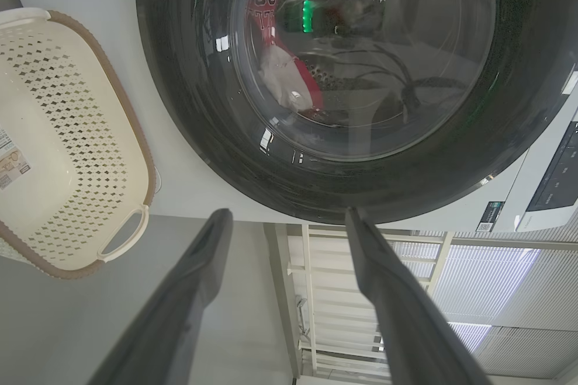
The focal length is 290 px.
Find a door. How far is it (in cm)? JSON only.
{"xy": [194, 123], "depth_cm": 35.5}
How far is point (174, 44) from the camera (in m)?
0.310
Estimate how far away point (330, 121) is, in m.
0.424
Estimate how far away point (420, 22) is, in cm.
33.4
